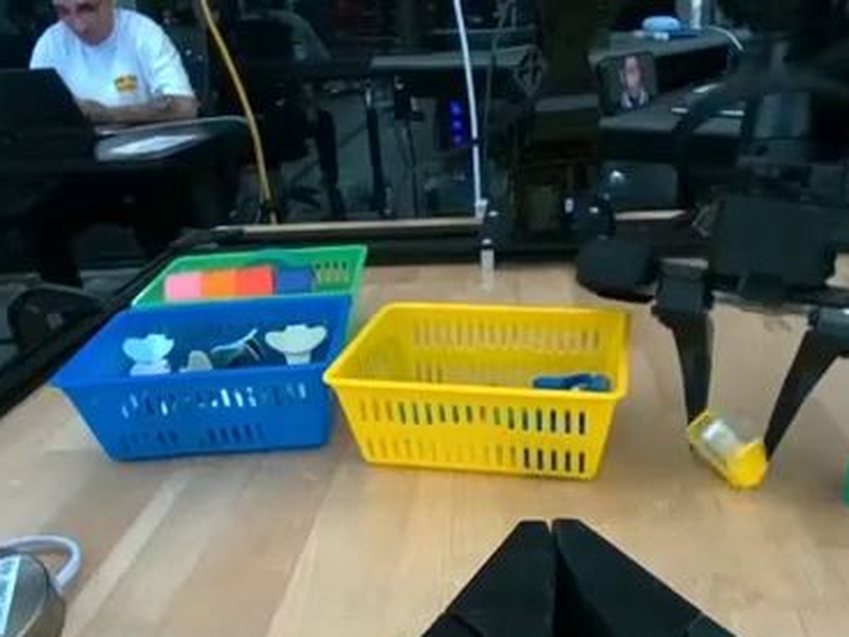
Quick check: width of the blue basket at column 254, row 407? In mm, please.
139 mm
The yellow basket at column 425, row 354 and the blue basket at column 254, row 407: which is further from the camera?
the yellow basket
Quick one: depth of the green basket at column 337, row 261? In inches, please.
23.1 in
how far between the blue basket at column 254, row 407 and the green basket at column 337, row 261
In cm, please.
21.4 cm
